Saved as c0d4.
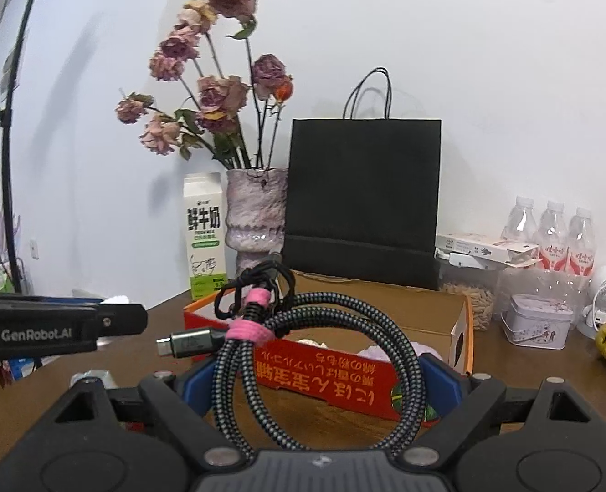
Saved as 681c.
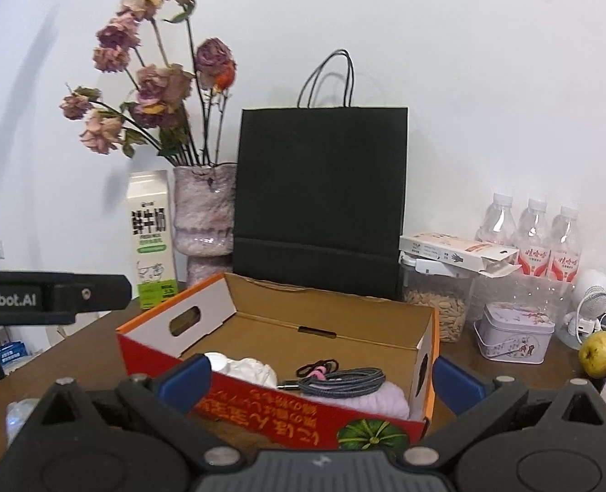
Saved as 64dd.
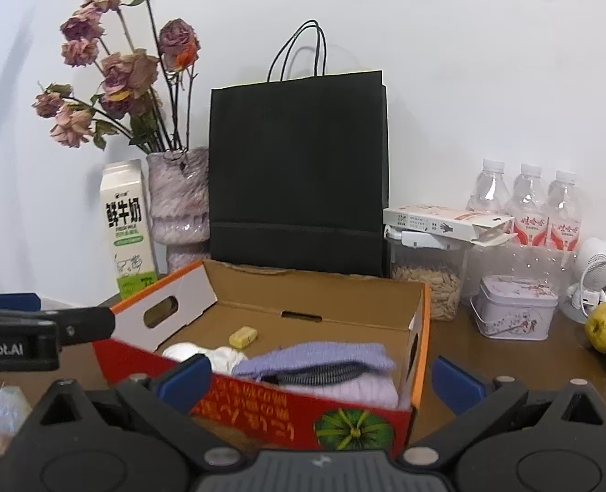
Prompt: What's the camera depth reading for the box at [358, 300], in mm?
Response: 428

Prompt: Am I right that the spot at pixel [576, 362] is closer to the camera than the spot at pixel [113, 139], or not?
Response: yep

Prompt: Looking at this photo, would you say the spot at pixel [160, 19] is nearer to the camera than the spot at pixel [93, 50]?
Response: nope

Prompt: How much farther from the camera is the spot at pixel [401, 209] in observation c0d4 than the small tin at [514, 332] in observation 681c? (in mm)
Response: 108

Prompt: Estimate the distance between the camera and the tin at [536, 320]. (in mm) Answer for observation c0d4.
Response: 416

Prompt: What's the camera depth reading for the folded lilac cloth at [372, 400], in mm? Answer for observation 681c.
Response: 269

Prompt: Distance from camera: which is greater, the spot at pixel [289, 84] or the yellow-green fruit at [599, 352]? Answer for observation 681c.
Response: spot at pixel [289, 84]

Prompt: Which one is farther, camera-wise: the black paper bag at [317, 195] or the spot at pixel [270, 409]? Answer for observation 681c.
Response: black paper bag at [317, 195]

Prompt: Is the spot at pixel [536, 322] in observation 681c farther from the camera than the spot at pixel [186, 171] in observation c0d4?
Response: nope

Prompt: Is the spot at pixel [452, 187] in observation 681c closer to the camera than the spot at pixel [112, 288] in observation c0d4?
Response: yep

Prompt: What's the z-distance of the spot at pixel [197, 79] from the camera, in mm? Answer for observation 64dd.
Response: 560

